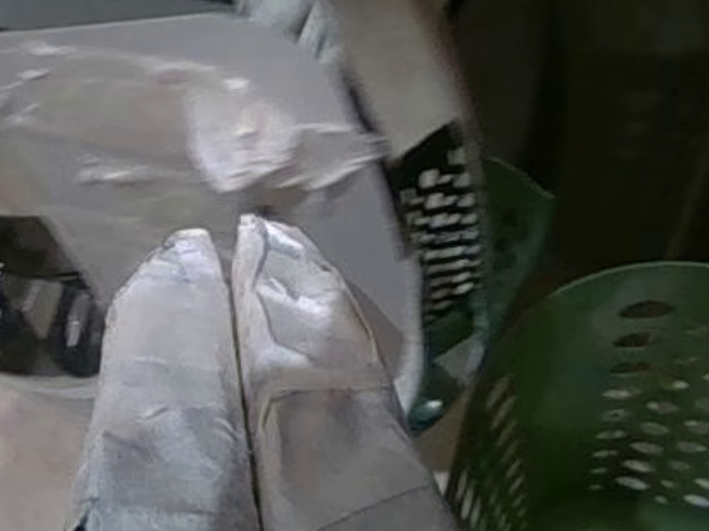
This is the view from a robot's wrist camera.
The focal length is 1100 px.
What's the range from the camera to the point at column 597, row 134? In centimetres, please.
In camera coordinates, the point at column 597, row 134 has a depth of 45.7 cm.
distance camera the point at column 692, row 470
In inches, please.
Along the camera's viewing axis, the point at column 692, row 470 is 24.7 in out.
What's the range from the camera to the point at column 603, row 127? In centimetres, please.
In camera coordinates, the point at column 603, row 127 has a depth of 45.1 cm.
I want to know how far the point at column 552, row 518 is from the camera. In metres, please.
The distance between the lens and the point at column 552, row 518 is 0.701 m.
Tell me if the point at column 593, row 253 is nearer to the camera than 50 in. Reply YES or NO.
YES
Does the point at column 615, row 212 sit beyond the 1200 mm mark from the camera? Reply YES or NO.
NO
